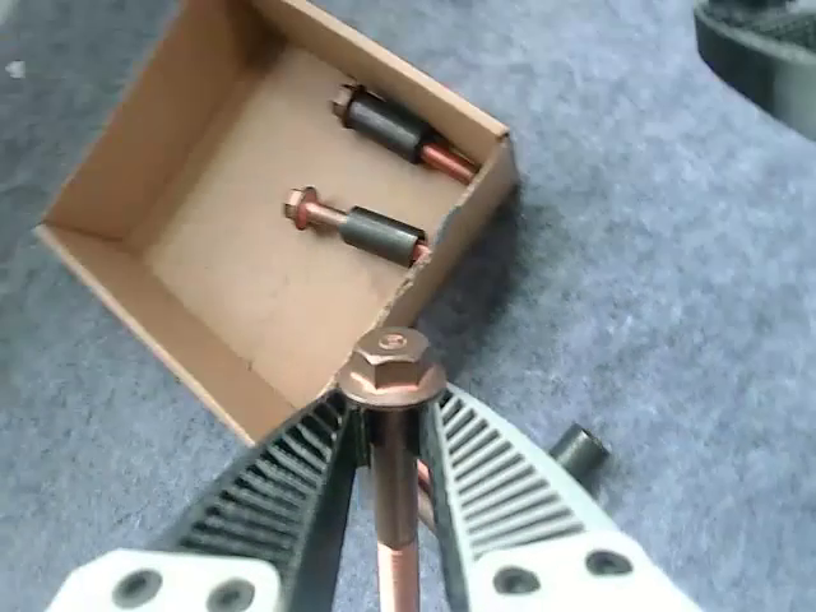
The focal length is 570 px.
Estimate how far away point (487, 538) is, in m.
0.09
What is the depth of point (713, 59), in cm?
13.9
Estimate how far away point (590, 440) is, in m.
0.22
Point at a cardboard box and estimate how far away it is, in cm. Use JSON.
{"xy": [253, 306], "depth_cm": 28.0}
